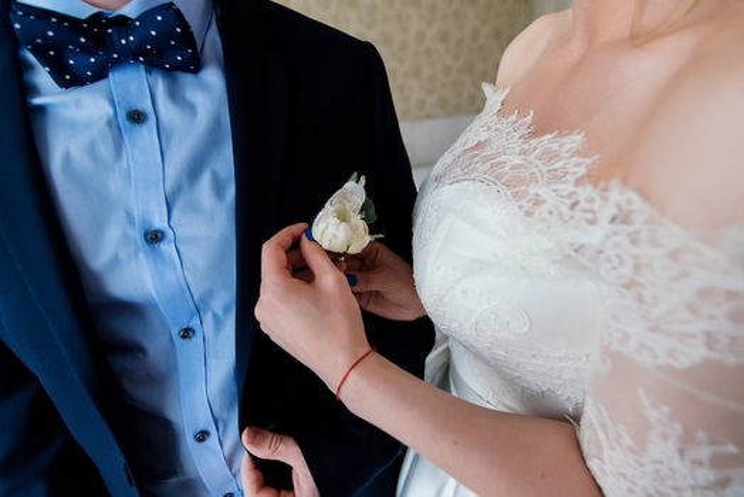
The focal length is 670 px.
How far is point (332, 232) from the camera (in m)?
0.624
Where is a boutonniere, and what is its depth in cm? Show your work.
Pixel: (347, 219)
Edge pixels: (334, 250), (362, 176)
Apparent span = √((362 - 334)² + (250 - 176)²) = 79 px
True span ≈ 7.5 cm
Distance = focal length · true span / apparent span = 670 · 7.5 / 79 = 63.6 cm
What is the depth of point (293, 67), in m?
0.723
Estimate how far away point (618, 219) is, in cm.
53.8
